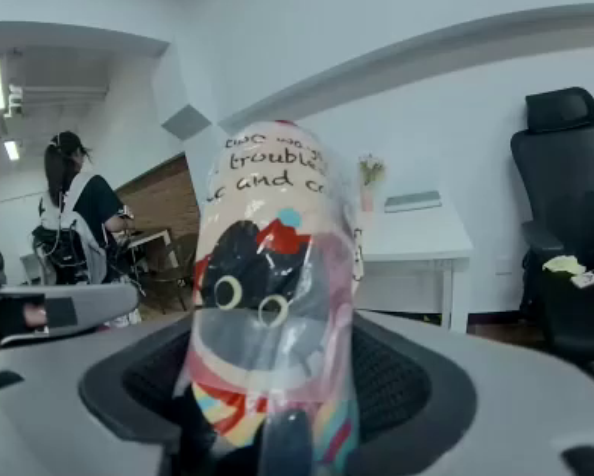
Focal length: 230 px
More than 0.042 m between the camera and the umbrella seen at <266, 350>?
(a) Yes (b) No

a

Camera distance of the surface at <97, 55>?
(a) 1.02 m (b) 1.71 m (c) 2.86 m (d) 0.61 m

b

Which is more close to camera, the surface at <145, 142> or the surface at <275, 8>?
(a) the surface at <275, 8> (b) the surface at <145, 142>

a

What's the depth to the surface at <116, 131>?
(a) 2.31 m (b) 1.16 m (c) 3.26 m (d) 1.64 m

a

